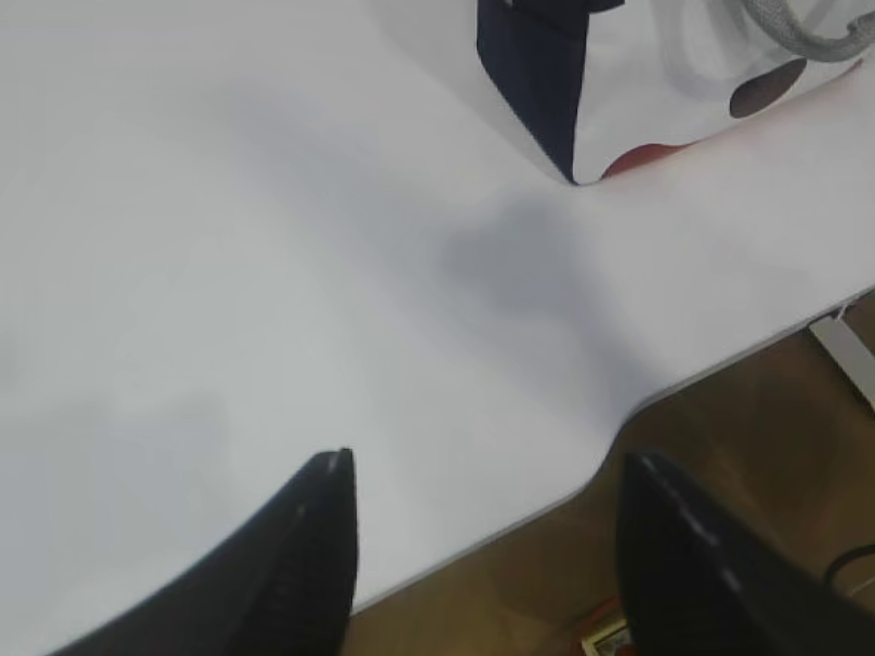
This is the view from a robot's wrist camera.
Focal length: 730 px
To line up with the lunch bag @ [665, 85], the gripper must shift right.
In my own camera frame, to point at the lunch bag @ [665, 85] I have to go up.
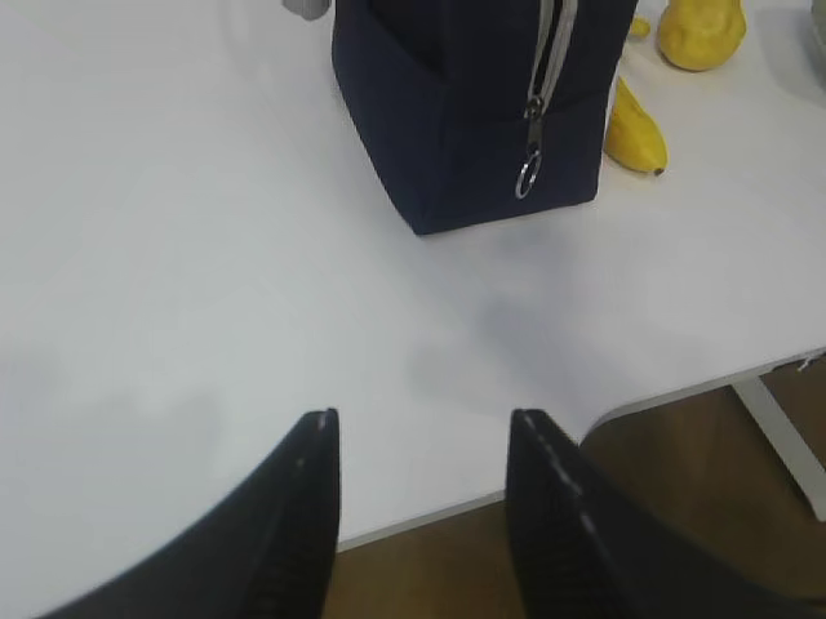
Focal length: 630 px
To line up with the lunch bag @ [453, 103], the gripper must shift right.
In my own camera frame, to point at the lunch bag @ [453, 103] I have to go up.
